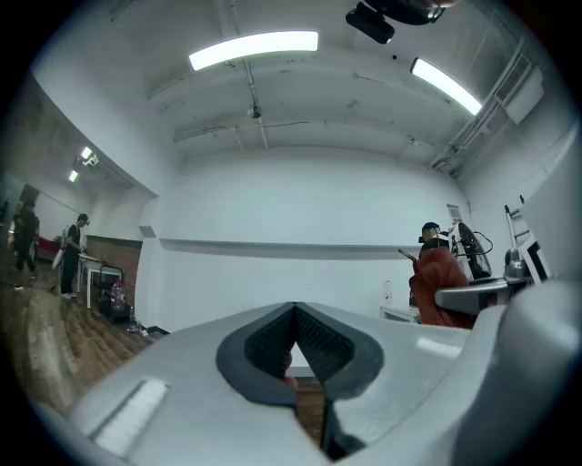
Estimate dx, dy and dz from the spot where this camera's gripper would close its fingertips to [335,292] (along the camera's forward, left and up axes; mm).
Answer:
(1282, -457, -599)

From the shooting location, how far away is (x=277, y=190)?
1.650 m

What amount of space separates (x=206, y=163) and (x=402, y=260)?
10.535 feet

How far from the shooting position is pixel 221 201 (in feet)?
5.352

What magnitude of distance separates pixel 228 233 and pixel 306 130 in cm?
174.7

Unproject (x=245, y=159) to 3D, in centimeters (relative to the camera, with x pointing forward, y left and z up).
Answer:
(186.1, 69.9, 110.3)

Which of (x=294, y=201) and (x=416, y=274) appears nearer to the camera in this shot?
(x=416, y=274)

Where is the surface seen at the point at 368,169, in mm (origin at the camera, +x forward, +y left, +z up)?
(1749, -1114, 925)

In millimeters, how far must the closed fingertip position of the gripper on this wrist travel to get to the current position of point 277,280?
1436

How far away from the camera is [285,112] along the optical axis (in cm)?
146.2

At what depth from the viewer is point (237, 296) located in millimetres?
1404

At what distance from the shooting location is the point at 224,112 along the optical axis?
146.6 cm

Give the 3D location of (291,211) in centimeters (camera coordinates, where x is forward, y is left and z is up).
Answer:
(154.9, 1.1, 24.4)

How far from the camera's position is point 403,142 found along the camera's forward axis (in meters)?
1.567

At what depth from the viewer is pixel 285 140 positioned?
184.1 cm

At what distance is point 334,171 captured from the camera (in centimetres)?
173.5

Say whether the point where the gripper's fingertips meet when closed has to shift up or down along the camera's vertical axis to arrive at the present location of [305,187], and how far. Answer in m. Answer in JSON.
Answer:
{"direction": "up", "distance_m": 0.614}

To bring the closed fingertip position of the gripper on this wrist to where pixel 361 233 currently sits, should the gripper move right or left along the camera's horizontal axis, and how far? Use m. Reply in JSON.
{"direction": "right", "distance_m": 0.767}

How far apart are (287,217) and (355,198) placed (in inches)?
34.13

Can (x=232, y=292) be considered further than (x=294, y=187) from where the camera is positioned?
No

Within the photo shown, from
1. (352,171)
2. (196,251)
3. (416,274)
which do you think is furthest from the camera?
(352,171)

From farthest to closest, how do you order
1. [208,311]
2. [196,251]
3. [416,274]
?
1. [196,251]
2. [208,311]
3. [416,274]

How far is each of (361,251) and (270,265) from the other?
1.080 meters

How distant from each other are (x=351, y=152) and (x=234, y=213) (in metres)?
1.941

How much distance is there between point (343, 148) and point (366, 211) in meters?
1.135

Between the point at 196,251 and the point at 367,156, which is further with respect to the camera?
the point at 367,156

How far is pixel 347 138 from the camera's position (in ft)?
5.669
